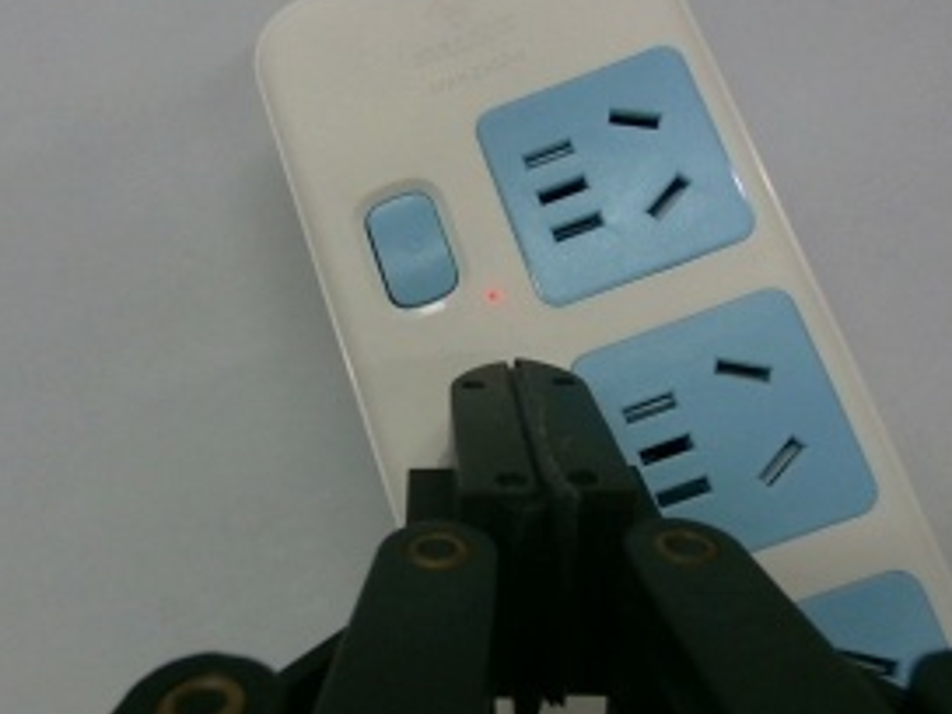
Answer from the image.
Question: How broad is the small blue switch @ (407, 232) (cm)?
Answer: Close to 1.1 cm.

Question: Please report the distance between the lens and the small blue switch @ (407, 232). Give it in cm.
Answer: About 12.1 cm from the camera.

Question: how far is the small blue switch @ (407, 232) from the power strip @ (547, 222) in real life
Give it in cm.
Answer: My estimate is 2.2 cm.

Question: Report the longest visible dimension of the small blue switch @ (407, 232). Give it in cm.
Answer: Somewhere around 1.9 cm.

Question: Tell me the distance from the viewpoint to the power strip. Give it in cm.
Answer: About 11.7 cm from the camera.

